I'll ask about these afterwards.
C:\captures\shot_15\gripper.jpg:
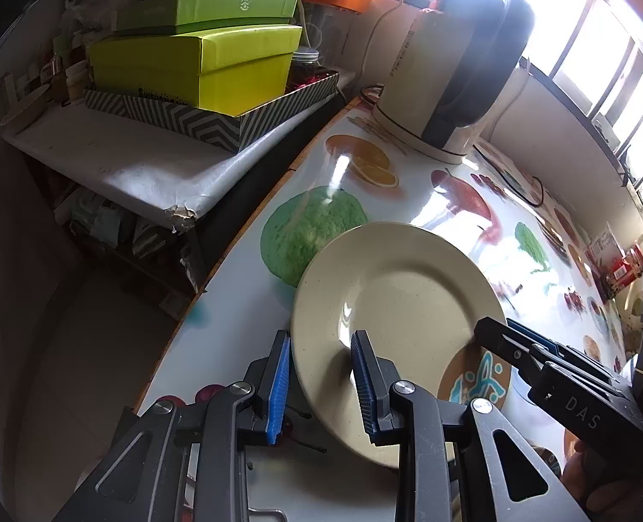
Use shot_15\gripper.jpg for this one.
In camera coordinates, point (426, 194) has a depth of 22.8 centimetres.
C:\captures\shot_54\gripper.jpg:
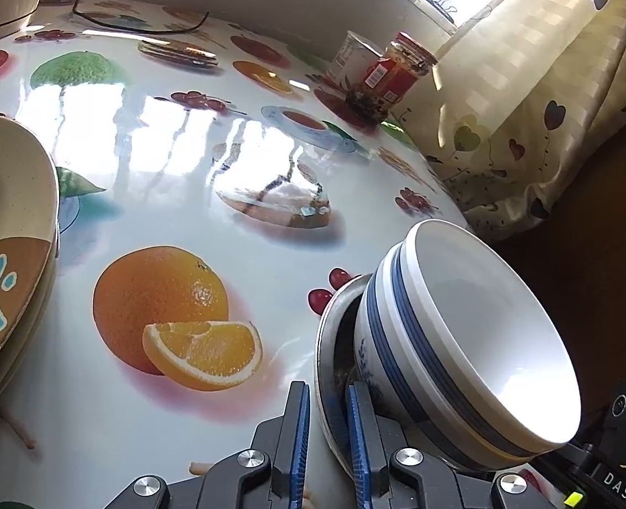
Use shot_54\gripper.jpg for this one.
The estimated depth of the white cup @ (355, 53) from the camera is 43.8 centimetres.
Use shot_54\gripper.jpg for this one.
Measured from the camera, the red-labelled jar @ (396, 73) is 38.8 centimetres away.
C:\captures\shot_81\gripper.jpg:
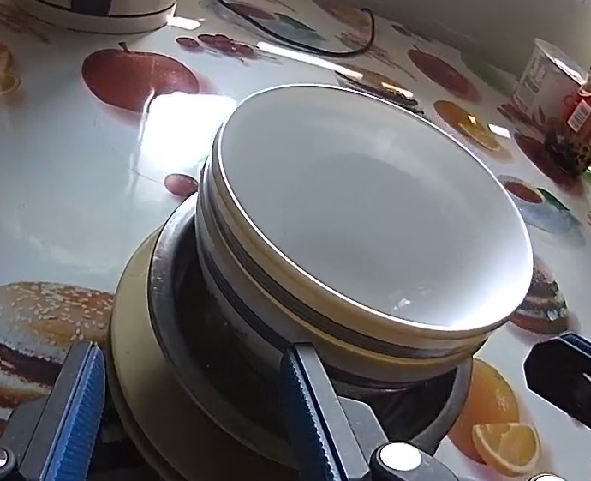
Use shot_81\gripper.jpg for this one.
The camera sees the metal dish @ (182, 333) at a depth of 15.5 centimetres.
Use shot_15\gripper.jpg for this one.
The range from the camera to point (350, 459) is 10.2 centimetres.
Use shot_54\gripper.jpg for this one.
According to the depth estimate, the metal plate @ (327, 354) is 12.1 centimetres from the camera.
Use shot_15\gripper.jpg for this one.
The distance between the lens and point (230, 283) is 13.8 centimetres.
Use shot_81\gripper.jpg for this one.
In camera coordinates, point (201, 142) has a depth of 31.6 centimetres.
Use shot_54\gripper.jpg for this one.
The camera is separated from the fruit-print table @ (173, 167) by 19.2 centimetres.
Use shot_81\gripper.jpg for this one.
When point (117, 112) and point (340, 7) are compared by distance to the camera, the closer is point (117, 112).
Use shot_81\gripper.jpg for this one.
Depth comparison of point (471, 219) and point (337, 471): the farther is point (471, 219).
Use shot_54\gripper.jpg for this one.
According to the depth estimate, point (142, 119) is 20.4 centimetres from the camera.
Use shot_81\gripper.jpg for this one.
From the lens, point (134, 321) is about 18.4 centimetres away.
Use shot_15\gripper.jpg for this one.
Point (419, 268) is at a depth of 16.0 centimetres.
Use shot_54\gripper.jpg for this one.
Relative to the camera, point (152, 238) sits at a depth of 15.5 centimetres.
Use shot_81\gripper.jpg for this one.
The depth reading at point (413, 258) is 17.1 centimetres.
